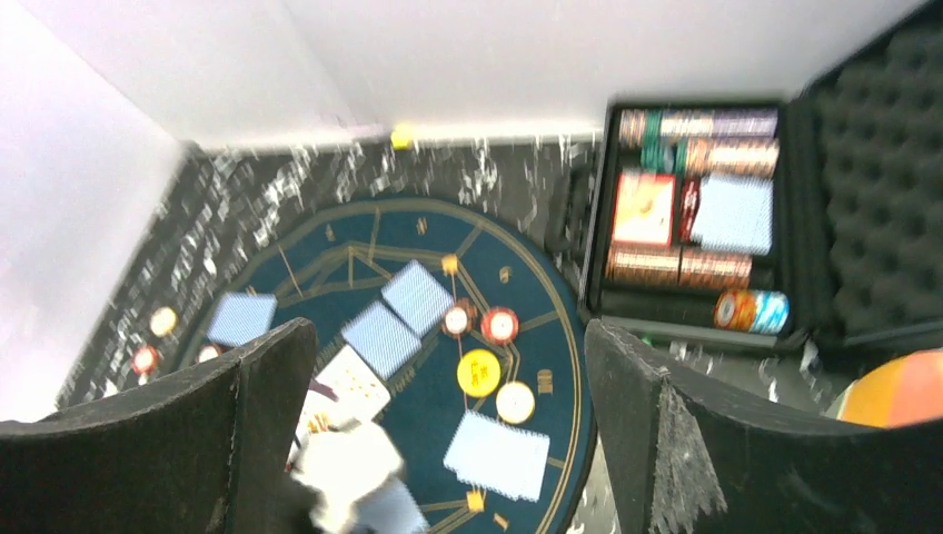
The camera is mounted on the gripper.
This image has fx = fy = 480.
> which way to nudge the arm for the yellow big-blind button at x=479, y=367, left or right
right
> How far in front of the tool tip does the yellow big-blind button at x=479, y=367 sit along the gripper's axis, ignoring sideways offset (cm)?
19.2 centimeters
